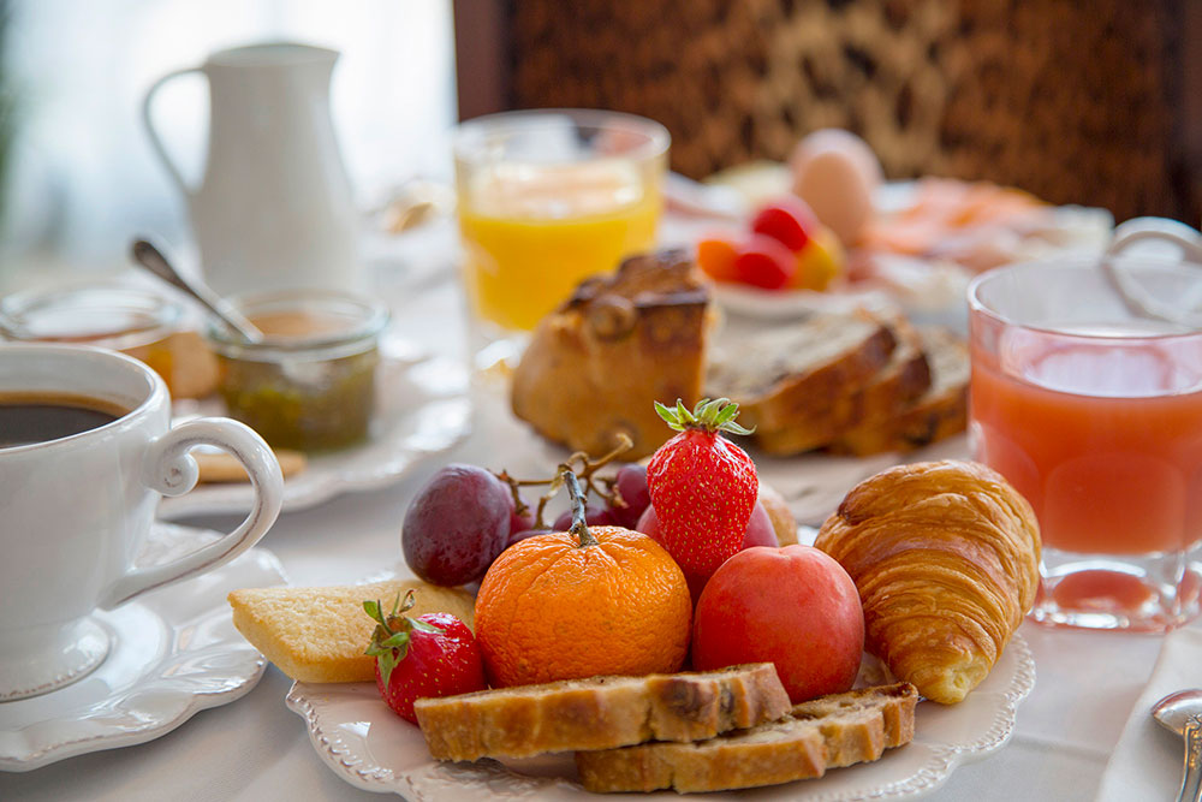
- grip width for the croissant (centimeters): 6.7
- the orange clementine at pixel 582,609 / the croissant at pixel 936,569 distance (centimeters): 10.2
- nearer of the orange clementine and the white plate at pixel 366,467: orange clementine
